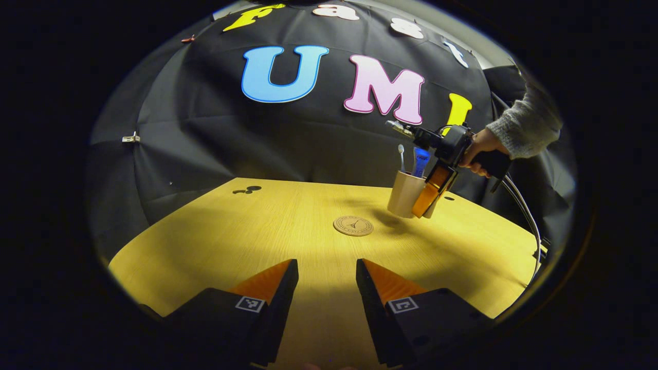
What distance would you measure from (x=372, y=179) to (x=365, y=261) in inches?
23.73

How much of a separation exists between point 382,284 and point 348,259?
17.3 centimetres

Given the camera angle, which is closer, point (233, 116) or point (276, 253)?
point (276, 253)

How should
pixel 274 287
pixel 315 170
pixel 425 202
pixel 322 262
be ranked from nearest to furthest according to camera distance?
pixel 274 287, pixel 322 262, pixel 425 202, pixel 315 170

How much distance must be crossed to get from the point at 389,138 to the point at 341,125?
0.209 metres

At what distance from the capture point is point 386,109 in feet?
1.771

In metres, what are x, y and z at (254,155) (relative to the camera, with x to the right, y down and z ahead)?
(-0.293, -0.162, 0.605)

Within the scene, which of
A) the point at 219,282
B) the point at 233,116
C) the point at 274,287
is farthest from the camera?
the point at 233,116

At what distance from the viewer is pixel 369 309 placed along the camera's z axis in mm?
78

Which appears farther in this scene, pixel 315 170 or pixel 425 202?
pixel 315 170

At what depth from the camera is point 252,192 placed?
1.698 feet

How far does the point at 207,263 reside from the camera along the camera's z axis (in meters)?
0.185

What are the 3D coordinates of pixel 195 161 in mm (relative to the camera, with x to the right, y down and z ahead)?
(-548, -140, 514)

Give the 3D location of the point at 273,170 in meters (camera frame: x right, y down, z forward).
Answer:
(-0.225, -0.097, 0.659)

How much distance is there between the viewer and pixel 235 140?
542 millimetres

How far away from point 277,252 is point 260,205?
217 mm

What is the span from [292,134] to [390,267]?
0.563 m

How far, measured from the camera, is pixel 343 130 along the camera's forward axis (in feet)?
1.897

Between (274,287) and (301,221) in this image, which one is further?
(301,221)

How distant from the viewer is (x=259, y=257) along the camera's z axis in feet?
0.769

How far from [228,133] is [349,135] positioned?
47.0 centimetres

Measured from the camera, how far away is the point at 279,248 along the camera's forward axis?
0.267 m

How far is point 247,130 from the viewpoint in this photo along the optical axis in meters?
0.531
